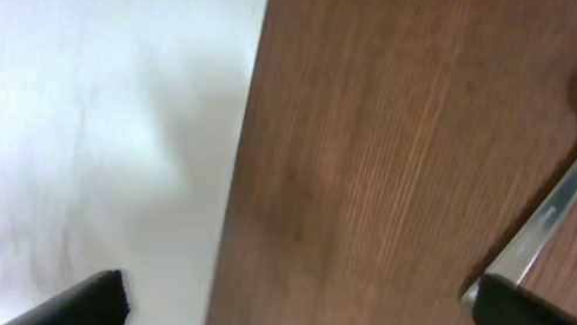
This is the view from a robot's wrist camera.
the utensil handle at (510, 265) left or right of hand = Right.
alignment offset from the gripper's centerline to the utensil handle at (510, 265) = 11.5 cm to the right; 7.0 cm down.
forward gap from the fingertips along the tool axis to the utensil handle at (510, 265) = 8.9 cm.
